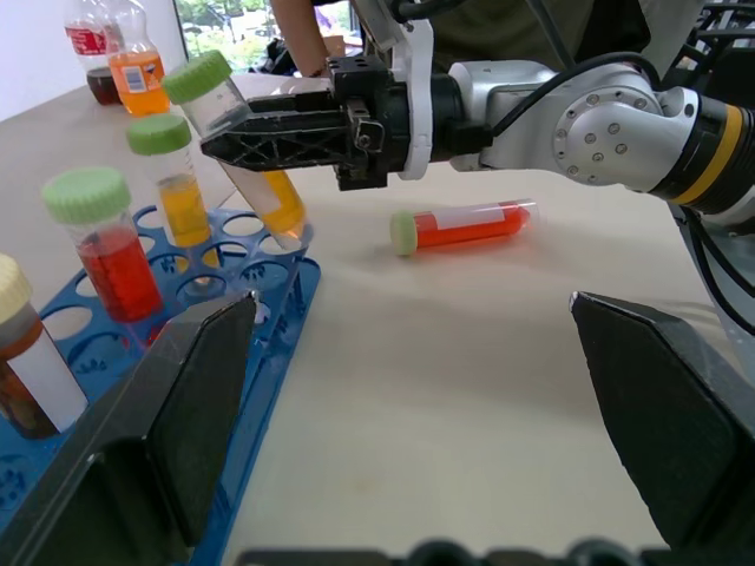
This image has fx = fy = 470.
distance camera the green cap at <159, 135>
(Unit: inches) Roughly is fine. About 10 inches.
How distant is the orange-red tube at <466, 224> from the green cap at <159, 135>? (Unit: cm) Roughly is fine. About 22 centimetres.
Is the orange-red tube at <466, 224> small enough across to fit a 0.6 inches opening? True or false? False.
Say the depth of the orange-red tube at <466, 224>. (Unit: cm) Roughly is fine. About 36 centimetres.
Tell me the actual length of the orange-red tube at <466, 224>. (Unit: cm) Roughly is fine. About 11 centimetres.
